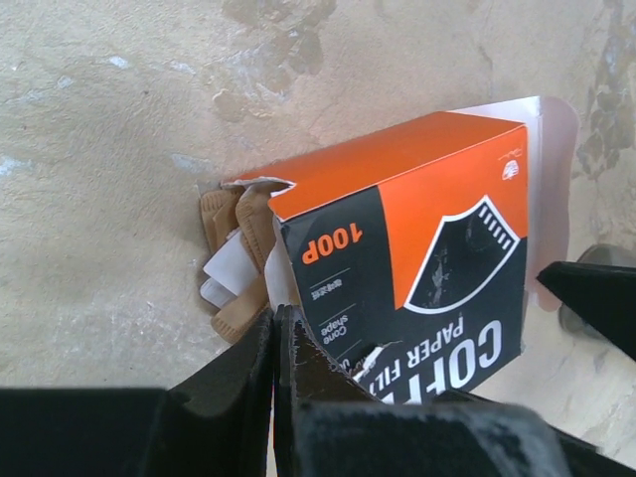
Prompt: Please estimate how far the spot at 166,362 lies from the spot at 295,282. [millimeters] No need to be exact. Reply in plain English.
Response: roughly 84 millimetres

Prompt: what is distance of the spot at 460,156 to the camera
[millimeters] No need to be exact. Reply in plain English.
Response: 166 millimetres, roughly.

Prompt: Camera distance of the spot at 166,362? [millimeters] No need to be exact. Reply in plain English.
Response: Approximately 185 millimetres.

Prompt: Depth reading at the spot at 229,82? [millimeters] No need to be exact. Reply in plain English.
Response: It's 171 millimetres away.

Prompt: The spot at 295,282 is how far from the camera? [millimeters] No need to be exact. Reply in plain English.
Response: Estimated at 142 millimetres.

